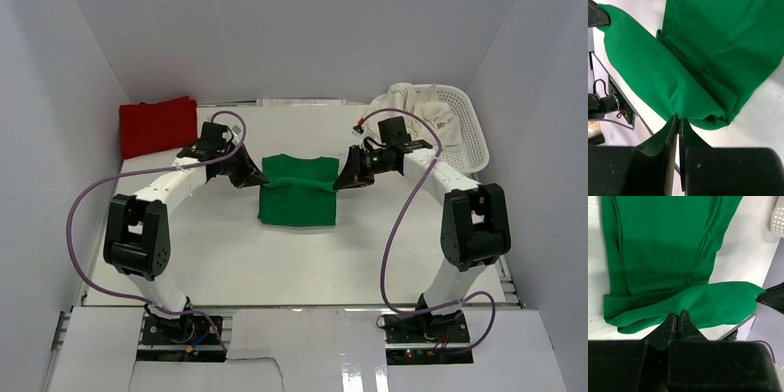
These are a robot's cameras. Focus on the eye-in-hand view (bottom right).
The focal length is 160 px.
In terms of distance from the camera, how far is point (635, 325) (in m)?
0.225

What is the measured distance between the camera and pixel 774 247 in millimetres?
596

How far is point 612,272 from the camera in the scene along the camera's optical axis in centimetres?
19.8

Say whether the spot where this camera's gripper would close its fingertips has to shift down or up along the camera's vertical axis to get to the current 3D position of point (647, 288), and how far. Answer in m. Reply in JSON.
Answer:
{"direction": "up", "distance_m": 0.026}

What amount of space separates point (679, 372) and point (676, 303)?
0.392 ft

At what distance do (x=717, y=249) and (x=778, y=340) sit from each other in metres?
0.673

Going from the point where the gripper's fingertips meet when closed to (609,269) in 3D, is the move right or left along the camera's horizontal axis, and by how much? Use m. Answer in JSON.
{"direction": "left", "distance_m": 0.087}

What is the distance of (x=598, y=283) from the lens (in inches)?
7.72

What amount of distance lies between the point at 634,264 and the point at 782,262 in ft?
2.186

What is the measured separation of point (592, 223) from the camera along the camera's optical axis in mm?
166

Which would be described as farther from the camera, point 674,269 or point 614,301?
point 674,269

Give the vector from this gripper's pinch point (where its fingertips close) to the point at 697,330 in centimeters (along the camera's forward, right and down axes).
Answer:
(-5.4, 1.2, 0.3)

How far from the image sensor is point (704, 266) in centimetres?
31.3

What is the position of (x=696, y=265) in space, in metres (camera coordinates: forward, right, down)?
(0.294, 0.020, -0.053)

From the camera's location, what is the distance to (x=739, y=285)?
0.806ft

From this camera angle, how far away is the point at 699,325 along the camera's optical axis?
6.85 inches

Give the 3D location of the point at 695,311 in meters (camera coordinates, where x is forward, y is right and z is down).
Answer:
(0.166, 0.009, 0.018)

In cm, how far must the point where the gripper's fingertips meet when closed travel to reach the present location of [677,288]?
13.4

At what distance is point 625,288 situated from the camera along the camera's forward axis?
0.218 m

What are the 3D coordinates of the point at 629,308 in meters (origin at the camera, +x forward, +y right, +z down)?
(0.229, -0.082, 0.021)

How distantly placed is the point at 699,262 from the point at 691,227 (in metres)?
0.067

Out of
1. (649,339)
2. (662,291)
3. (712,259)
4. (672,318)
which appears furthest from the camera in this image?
(712,259)

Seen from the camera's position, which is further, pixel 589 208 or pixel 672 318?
pixel 589 208

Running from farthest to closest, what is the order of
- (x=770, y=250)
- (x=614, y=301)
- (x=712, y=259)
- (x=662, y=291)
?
1. (x=770, y=250)
2. (x=712, y=259)
3. (x=662, y=291)
4. (x=614, y=301)

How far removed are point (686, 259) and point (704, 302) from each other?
0.118 meters

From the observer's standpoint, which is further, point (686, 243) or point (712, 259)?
point (712, 259)

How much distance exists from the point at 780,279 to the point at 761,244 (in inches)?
10.91
